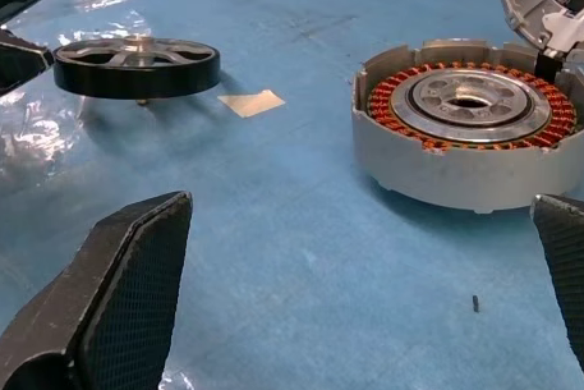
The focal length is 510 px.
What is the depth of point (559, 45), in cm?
20.6
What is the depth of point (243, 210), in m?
0.195
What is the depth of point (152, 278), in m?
0.080
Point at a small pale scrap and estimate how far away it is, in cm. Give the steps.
Pixel: (248, 104)
Edge pixels: (229, 107), (282, 100)
Size in pixels = √((282 − 229)² + (107 − 100)²) = 53 px
Actual size ≈ 2.8 cm
Depth = focal length × actual size ÷ size in pixels = 510 × 2.8 ÷ 53 = 26.9 cm
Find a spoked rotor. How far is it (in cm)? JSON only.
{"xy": [139, 65], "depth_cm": 24.4}
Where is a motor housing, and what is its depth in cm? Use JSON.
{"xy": [476, 128], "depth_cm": 17.9}
